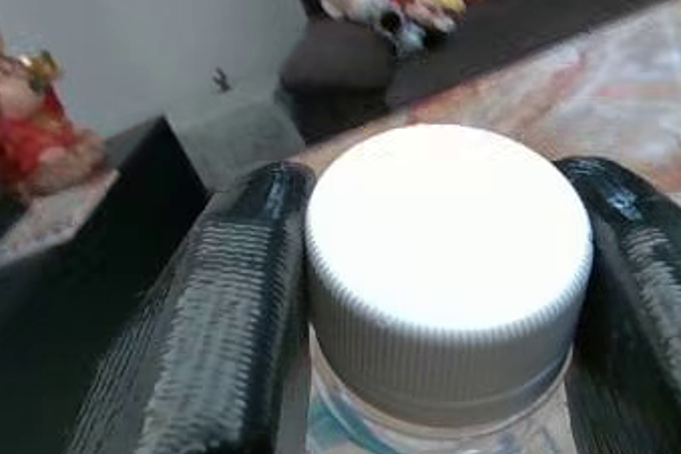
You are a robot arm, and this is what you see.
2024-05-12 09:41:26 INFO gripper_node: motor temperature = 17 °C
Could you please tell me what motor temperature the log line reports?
17 °C

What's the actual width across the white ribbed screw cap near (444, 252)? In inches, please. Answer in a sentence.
To grasp the white ribbed screw cap near (444, 252), the gripper must open about 1.0 inches.

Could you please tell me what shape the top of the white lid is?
Round

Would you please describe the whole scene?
A clear container with a white ribbed cap is held between two black, ridged gripper fingers. Behind it are a surface with a marbled pattern in pinkish and pale tones, some dark furniture and a pale wall. A blurry figure in red and gold sits at the left, and other colourful items are at the top.

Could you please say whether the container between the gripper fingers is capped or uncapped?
Capped

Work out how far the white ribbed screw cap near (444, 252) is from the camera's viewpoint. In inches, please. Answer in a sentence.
The white ribbed screw cap near (444, 252) lies at roughly 3.2 inches from the camera.

